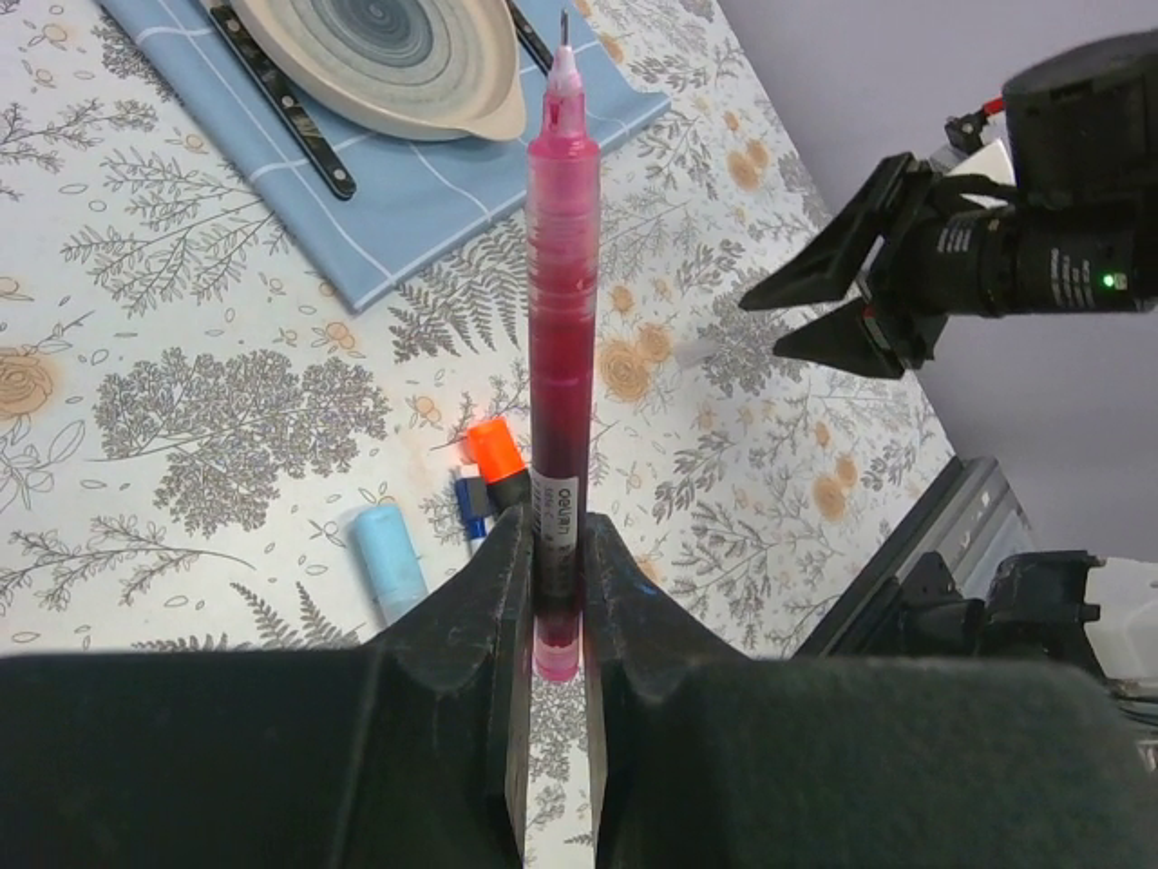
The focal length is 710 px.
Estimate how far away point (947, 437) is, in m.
0.722
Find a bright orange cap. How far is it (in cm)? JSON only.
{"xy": [493, 444], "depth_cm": 38.9}
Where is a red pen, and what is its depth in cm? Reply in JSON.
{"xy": [565, 154], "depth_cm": 8.5}
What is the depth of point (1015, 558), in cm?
51.1
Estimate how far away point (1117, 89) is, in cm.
28.7
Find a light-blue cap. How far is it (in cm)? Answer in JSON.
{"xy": [380, 529], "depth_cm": 33.7}
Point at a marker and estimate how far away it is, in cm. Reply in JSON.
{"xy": [467, 484], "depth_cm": 37.7}
